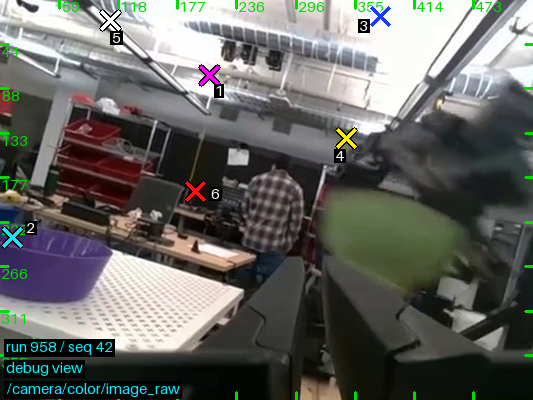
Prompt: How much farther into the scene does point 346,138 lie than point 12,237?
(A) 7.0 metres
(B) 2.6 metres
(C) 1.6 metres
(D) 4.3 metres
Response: D

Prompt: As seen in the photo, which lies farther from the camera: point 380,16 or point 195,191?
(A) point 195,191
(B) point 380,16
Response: A

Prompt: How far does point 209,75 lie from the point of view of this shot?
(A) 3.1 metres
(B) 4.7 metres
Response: B

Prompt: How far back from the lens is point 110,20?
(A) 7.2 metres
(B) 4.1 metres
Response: B

